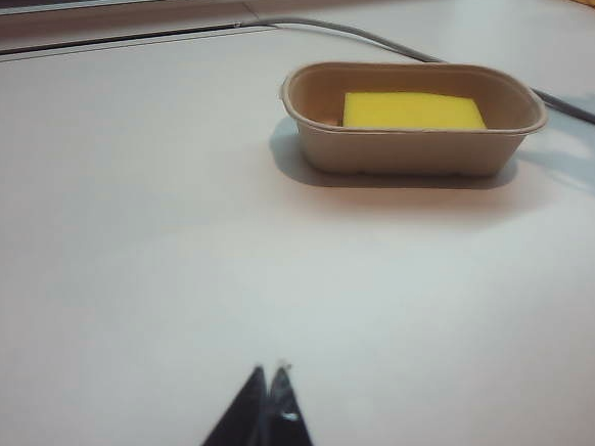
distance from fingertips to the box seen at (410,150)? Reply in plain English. The distance from the fingertips to the box seen at (410,150) is 239 mm.
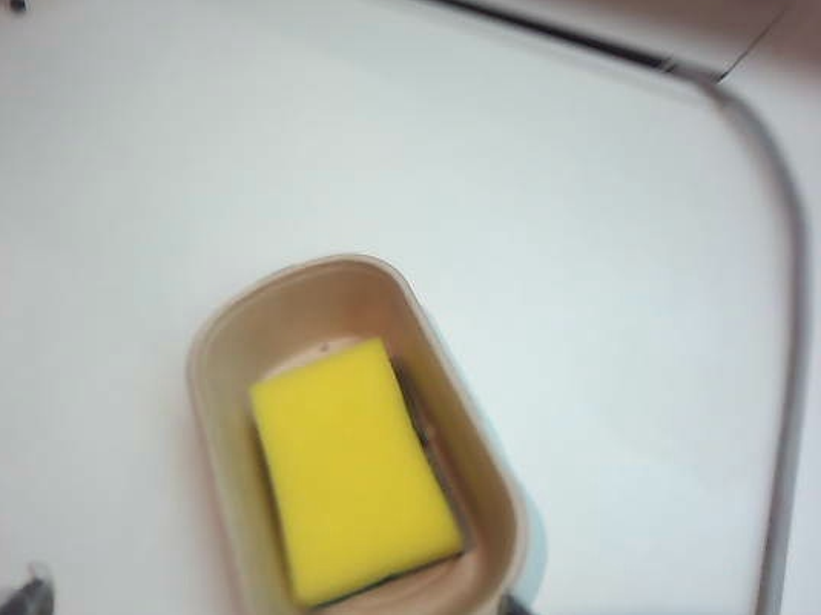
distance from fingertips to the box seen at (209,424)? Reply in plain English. The distance from the fingertips to the box seen at (209,424) is 223 mm.
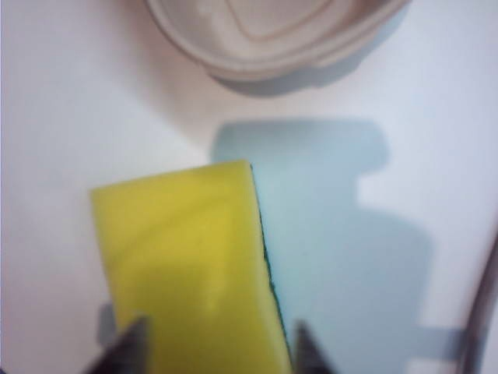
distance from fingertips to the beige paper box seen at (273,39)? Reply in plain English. The distance from the fingertips to the beige paper box seen at (273,39) is 129 mm.
